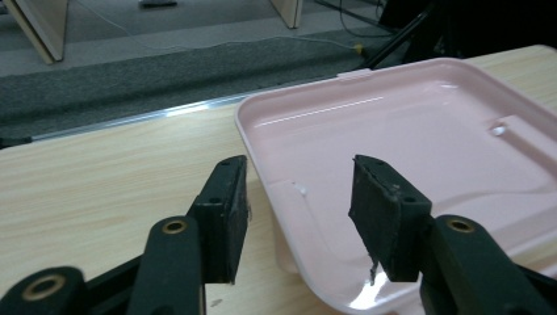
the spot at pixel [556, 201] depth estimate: 17.4 cm
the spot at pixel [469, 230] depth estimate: 6.5 cm
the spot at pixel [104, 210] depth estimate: 25.1 cm
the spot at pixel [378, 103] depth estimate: 23.9 cm
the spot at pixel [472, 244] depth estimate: 6.0 cm
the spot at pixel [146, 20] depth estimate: 149.0 cm
